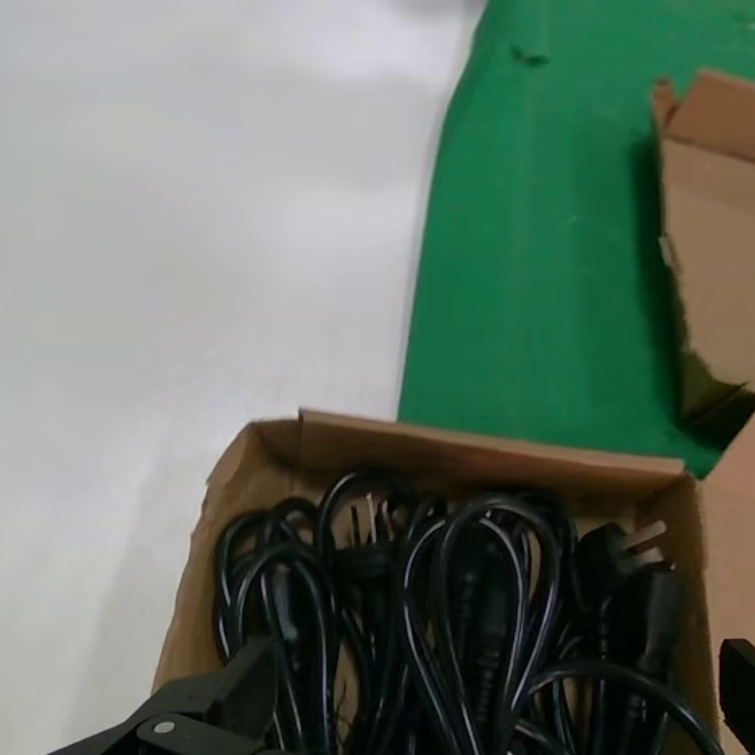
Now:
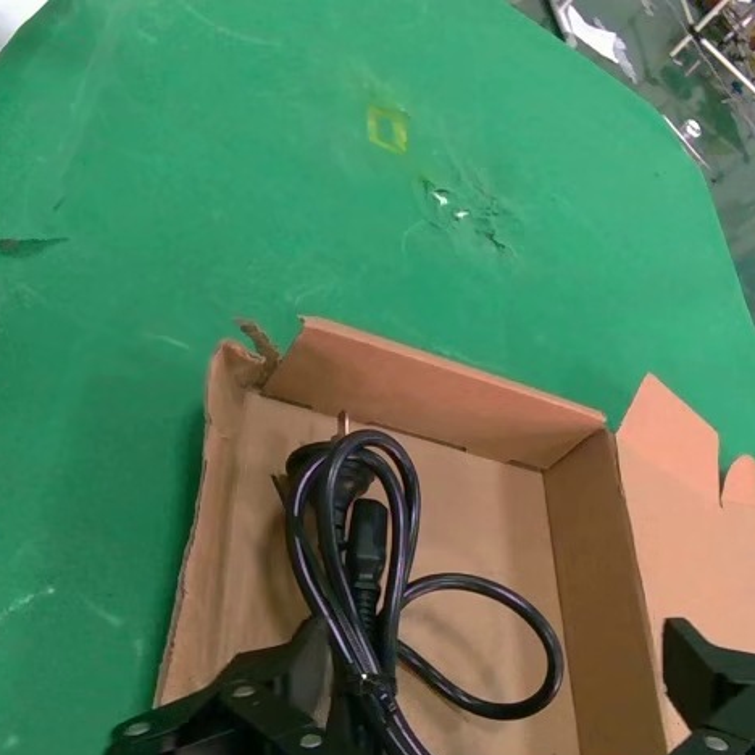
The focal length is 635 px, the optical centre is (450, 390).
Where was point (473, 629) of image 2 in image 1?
out of view
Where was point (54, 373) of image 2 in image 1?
[560, 125]
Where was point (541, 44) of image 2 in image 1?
out of view
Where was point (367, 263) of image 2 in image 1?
[707, 68]
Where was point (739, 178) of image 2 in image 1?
out of view
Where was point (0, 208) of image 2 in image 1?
[529, 42]
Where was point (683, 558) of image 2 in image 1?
out of view
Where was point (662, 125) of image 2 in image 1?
out of view
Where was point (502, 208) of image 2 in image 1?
out of view
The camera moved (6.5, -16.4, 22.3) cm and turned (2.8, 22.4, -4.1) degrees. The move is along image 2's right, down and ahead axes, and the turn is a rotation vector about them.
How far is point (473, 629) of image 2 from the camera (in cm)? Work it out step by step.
In image 1: out of view, so can't triangulate
Depth by eye ≈ 30.1 cm
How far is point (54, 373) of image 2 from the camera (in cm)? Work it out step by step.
In image 1: (560, 125)
Lens distortion: small
Without the rotation = (560, 125) rotated by (-2.8, -22.4, 4.1) degrees = (326, 160)
Shift in x = 326 - 54 = 272 px
Pixels from centre = 326 - 450 = -124 px
Depth = (focal length * move right - pixels from centre * move ahead) / shift = (635 * 6.5 - (-124) * 22.3) / 272 = (4127.5 - (-2765.2)) / 272 = 6892.7 / 272 = 25.3 cm
